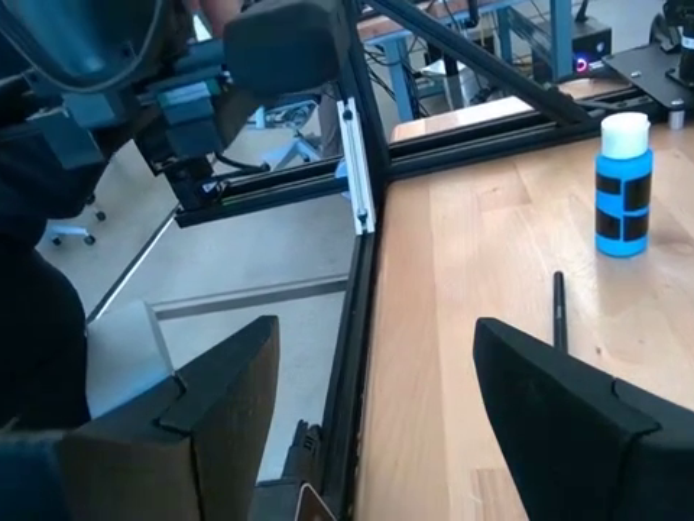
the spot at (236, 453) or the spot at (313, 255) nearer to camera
spot at (236, 453)
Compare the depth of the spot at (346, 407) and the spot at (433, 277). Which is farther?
spot at (433, 277)
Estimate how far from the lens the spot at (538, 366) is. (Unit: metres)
0.08
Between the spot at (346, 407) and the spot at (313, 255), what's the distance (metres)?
1.76
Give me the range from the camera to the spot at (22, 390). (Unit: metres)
0.37
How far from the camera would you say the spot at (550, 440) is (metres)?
0.08
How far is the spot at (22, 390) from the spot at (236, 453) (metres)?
0.39
